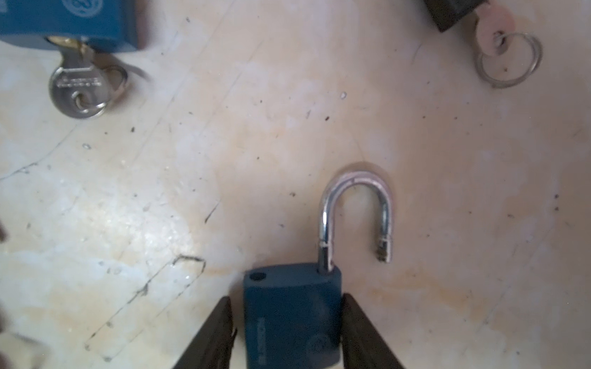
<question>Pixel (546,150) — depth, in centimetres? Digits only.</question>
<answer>10.8</answer>
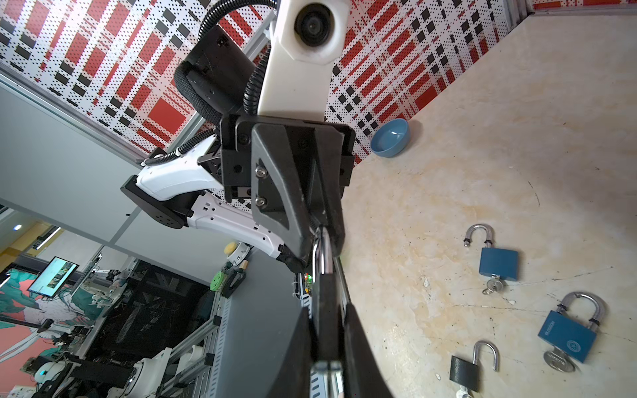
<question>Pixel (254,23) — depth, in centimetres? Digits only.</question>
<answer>53.7</answer>
